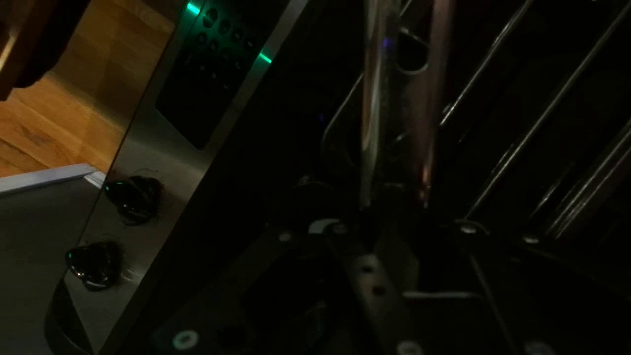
(1) In terms of distance to the camera, which is greater: pixel (x=565, y=215) or pixel (x=125, y=241)?
Solution: Pixel (x=125, y=241).
(2) Estimate how far from the lens pixel (x=108, y=312) is.
Solution: 33.9 cm.
(3) What's the camera's distance to pixel (x=61, y=76)?
Solution: 125.7 cm.
(4) How much distance separates the camera from pixel (x=176, y=234)?
Solution: 31.5 cm.
(5) Find how much deeper pixel (x=55, y=129) is than pixel (x=234, y=52) in this image.
Solution: 98.6 cm.
